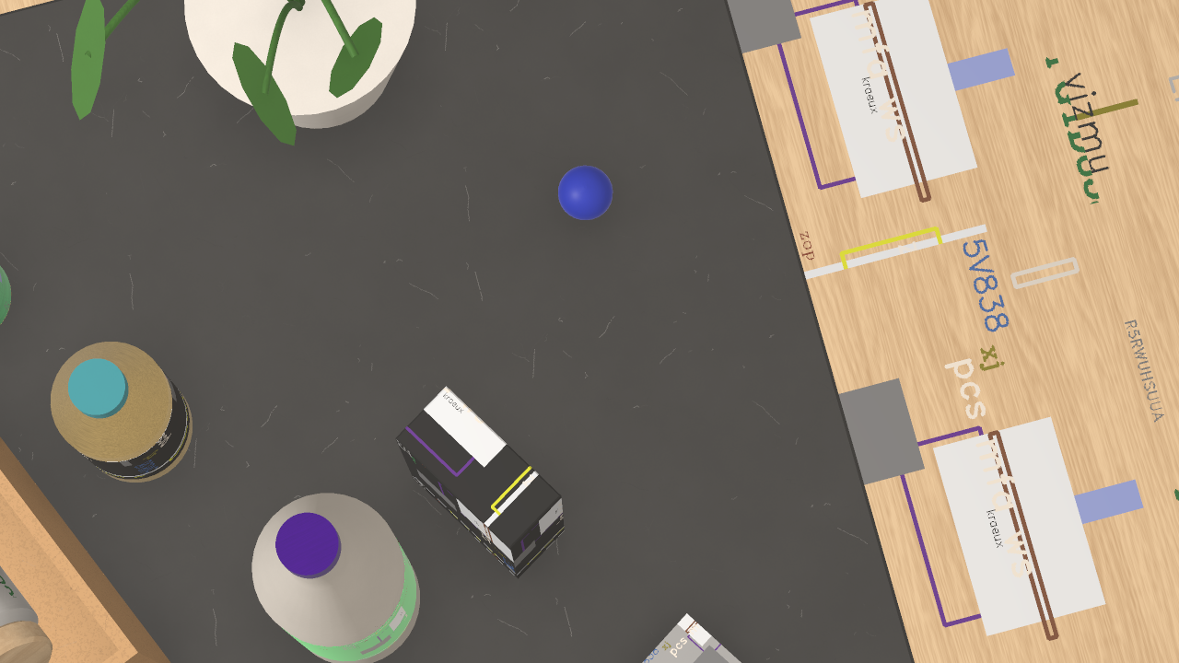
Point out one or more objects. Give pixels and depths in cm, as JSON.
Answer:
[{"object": "bottle", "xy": [336, 578], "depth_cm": 162.6}, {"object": "box", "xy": [482, 482], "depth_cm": 171.2}]

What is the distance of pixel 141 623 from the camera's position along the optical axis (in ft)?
6.133

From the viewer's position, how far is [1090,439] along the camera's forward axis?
279.5cm

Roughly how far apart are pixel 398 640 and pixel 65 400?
0.230m

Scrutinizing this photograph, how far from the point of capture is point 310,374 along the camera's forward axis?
189.4 centimetres

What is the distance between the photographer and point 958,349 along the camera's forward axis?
2.808 metres

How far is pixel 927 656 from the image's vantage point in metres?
2.765

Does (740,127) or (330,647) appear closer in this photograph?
(330,647)

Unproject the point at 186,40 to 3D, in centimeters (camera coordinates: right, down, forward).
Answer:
(-23.4, -16.9, 192.7)

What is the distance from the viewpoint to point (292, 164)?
1915 mm

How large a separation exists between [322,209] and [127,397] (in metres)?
0.212

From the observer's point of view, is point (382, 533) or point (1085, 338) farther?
point (1085, 338)

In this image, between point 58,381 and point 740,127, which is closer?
point 58,381

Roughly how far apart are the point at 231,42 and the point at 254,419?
22.3 cm

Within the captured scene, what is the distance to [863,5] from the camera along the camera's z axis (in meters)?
2.858

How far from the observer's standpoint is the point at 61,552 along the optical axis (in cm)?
170.7

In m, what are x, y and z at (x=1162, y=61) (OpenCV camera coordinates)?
(0.492, -0.232, 2.849)

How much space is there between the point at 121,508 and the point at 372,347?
0.555 feet
